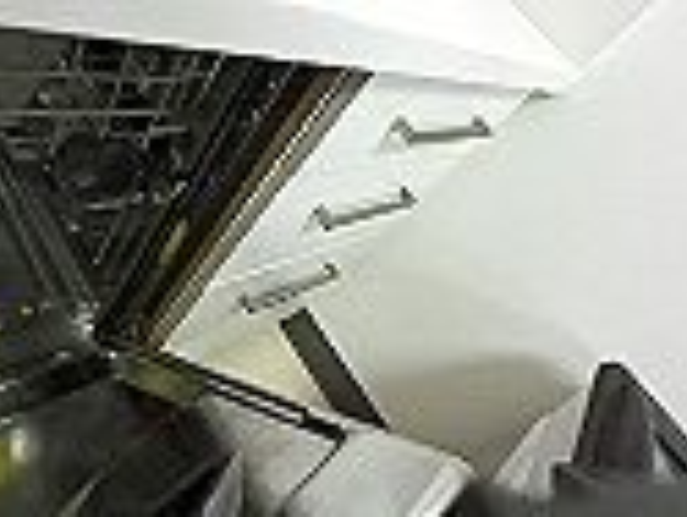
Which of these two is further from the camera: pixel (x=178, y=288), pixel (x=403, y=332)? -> Pixel (x=403, y=332)
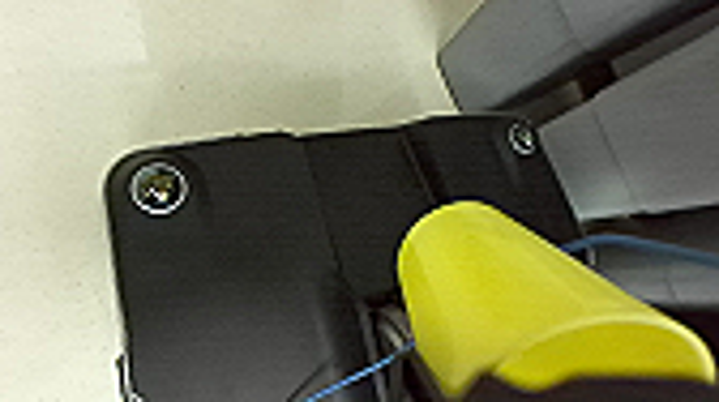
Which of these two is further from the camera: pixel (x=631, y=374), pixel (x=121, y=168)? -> Pixel (x=121, y=168)
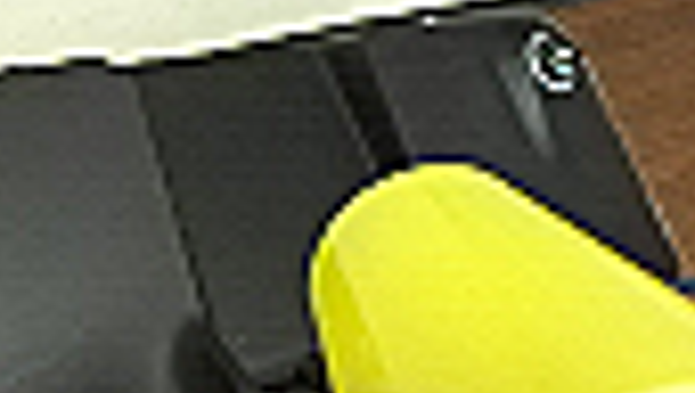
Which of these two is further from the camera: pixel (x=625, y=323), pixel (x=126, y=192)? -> Pixel (x=126, y=192)
